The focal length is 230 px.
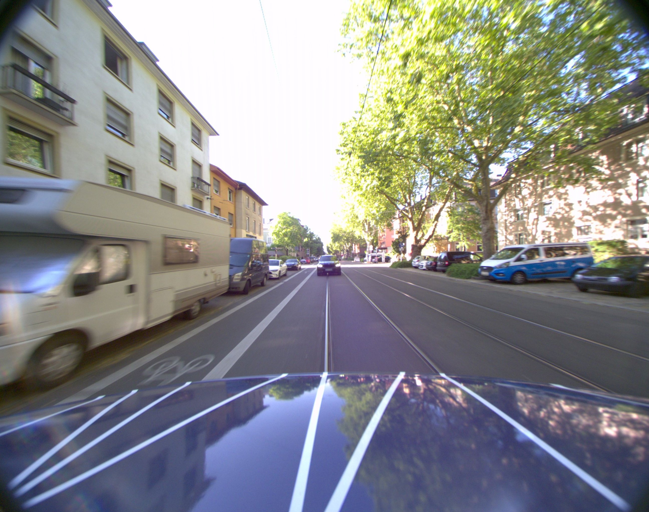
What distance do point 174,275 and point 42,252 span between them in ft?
6.45

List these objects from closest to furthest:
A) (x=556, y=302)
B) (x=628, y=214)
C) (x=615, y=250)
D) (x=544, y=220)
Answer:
(x=556, y=302), (x=615, y=250), (x=628, y=214), (x=544, y=220)

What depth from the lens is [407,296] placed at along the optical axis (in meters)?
9.19

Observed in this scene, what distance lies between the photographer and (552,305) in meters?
7.69

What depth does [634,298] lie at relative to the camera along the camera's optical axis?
7499 millimetres

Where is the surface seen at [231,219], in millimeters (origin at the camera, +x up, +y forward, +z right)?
(4457, 25973, -10775)

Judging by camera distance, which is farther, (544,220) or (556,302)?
(544,220)

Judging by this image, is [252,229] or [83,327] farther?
[252,229]

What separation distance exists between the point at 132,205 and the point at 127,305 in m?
1.74

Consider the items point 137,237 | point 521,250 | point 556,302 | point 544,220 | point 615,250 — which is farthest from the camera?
point 544,220

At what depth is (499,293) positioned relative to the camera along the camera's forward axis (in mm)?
9910

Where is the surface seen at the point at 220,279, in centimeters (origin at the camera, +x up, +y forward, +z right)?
(-69, 743, -342)

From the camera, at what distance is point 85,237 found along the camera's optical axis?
10.2 ft

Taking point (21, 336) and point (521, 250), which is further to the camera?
point (521, 250)

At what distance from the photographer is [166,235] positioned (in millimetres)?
4760

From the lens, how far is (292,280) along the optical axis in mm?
16805

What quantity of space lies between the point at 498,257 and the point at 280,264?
1414cm

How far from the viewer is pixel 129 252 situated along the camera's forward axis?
13.4ft

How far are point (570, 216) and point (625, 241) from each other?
15.0 feet

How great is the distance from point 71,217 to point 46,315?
1.28 meters

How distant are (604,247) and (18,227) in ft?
87.4

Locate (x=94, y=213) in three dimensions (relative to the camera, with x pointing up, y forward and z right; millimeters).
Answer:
(648, 3257, -3305)

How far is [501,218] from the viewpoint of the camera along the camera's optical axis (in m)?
29.0
